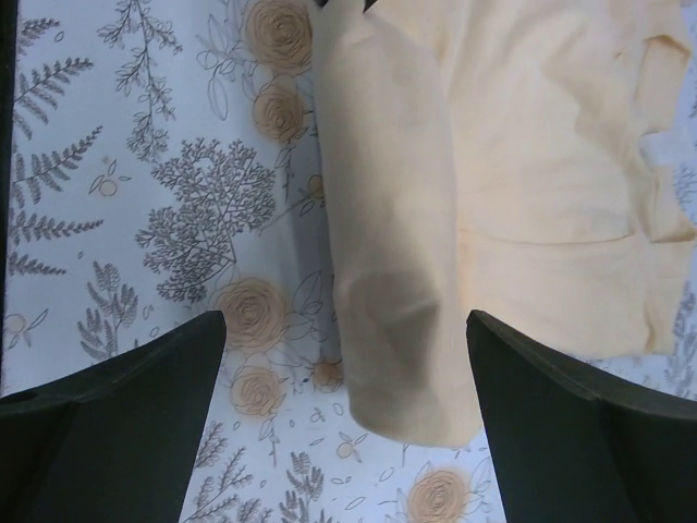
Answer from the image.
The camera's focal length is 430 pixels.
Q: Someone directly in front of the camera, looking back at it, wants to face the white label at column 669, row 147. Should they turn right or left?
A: Left.
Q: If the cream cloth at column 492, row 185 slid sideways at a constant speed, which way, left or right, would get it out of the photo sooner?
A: Right.
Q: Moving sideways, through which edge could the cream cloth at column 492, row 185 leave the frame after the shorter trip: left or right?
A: Right.
